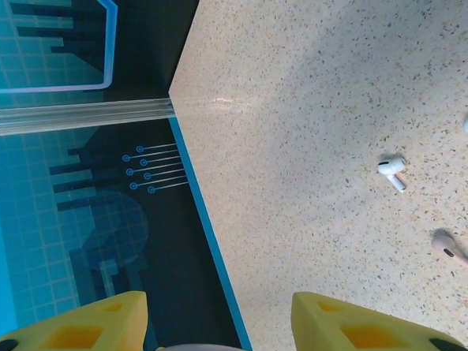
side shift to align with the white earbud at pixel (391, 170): 15.3 centimeters right
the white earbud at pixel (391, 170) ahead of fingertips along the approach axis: 18.5 centimeters
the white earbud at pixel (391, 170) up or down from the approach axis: down
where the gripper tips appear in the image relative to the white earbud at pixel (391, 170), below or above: below
